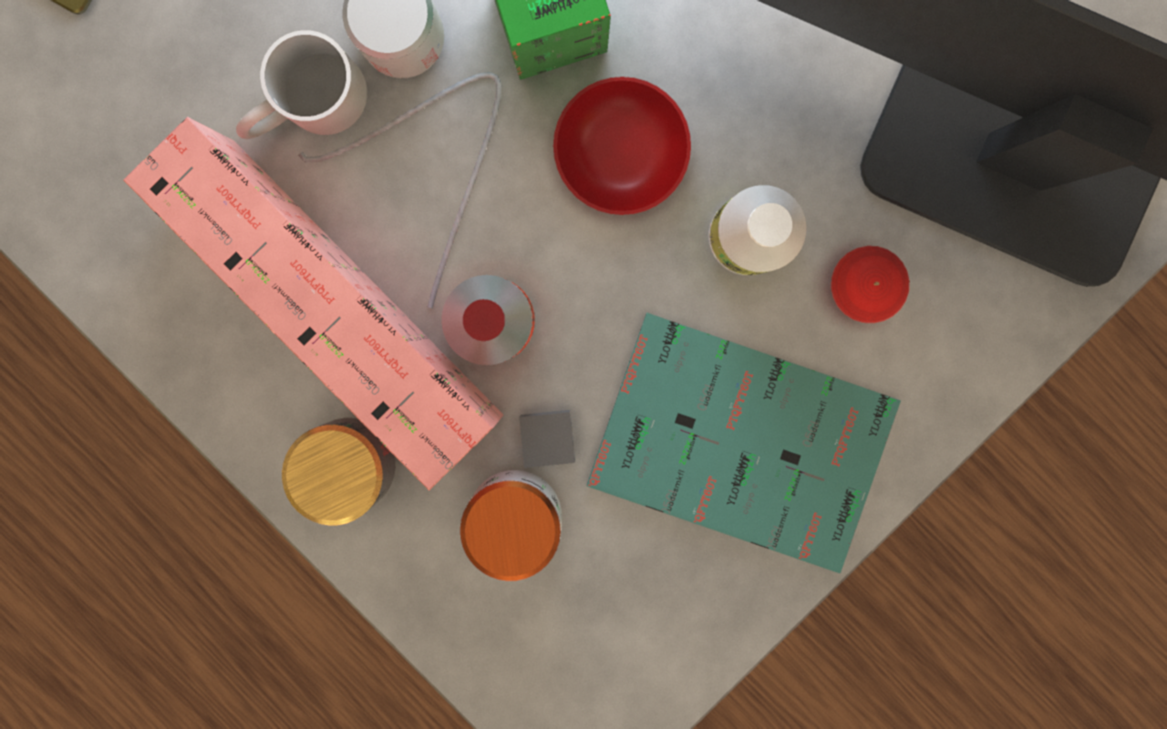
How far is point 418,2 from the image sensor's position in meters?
1.431

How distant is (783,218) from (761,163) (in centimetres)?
19.3

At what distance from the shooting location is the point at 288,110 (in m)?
1.528

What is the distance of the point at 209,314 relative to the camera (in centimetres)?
155.8

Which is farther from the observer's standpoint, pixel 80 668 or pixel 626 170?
pixel 80 668

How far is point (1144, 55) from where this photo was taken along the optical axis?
1.108 m

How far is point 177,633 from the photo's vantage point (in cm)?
234.2

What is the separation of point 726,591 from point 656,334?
211mm

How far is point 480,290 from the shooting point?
4.718 ft

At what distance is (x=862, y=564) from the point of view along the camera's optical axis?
234.1 cm

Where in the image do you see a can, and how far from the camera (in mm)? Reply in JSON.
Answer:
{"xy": [395, 34], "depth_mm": 1431}

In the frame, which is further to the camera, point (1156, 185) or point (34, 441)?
point (34, 441)

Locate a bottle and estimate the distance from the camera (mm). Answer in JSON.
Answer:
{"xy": [758, 231], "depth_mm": 1371}

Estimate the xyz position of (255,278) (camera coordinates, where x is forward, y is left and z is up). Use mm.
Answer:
(1371, 227, 60)

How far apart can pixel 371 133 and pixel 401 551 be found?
0.329 meters

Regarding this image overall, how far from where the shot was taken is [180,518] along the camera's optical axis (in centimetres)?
233.9

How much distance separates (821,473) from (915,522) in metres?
0.827

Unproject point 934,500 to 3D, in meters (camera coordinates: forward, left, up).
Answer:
(2.339, -0.414, -0.161)

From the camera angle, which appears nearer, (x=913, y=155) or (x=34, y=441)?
(x=913, y=155)
